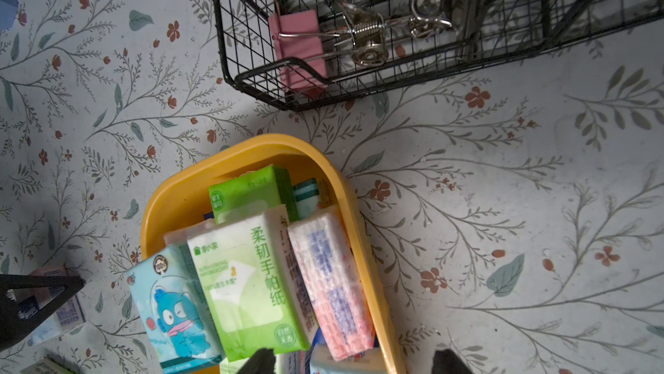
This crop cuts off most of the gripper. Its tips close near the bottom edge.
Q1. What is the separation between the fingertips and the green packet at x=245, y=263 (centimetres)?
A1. 8.3 centimetres

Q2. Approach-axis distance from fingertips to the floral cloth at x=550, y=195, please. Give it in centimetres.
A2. 10.4 centimetres

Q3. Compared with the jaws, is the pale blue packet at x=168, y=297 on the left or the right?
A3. Left

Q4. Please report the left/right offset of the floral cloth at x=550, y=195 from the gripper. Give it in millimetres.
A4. Right: 132 millimetres

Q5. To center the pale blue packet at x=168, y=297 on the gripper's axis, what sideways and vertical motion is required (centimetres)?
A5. Left: 11.6 centimetres; down: 2.6 centimetres

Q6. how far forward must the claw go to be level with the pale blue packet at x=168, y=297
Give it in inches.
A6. 2.3 inches

